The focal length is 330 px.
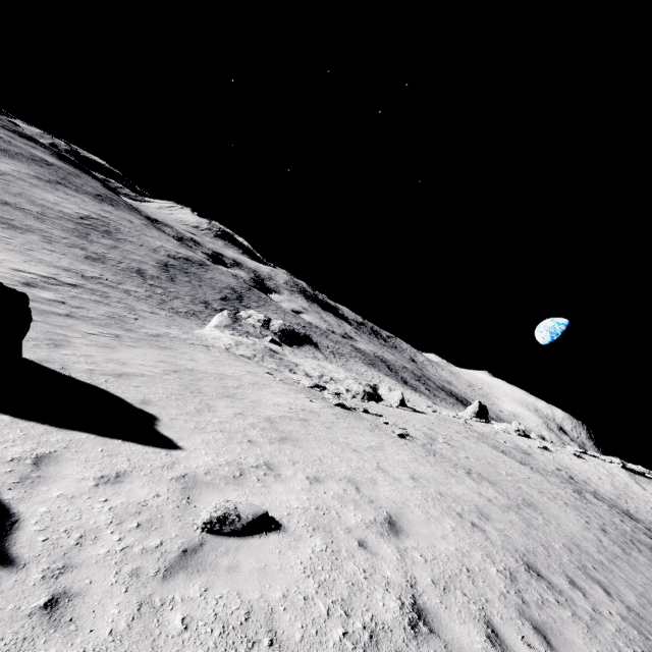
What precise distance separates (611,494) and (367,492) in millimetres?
27745

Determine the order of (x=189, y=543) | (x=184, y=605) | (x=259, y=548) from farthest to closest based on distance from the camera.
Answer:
(x=259, y=548) > (x=189, y=543) > (x=184, y=605)

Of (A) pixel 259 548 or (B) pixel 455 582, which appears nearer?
(A) pixel 259 548

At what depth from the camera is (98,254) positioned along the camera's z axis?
52.0m

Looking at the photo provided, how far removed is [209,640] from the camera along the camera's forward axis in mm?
3031

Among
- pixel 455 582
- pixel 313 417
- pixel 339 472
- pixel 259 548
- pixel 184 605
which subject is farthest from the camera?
pixel 313 417

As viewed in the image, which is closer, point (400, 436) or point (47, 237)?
point (400, 436)

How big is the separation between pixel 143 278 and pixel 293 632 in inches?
2284

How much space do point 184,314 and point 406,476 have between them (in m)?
41.7

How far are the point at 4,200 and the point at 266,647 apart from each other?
7616cm

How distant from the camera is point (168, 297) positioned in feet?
163

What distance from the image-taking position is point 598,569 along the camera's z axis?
827 centimetres

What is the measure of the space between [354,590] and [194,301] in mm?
58609

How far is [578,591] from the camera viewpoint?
666 centimetres

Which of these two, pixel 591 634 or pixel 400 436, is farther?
pixel 400 436

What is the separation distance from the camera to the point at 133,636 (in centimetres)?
286

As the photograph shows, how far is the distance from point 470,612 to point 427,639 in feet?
3.84

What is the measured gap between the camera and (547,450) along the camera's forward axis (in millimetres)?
31812

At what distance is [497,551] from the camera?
6.94 metres

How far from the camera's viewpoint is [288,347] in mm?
47312

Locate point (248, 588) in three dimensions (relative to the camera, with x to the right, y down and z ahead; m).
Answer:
(-0.90, 3.04, 3.78)

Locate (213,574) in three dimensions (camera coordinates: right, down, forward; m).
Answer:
(-1.32, 2.91, 3.83)

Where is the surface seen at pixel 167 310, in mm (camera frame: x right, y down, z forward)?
(-20030, -1997, 41219)
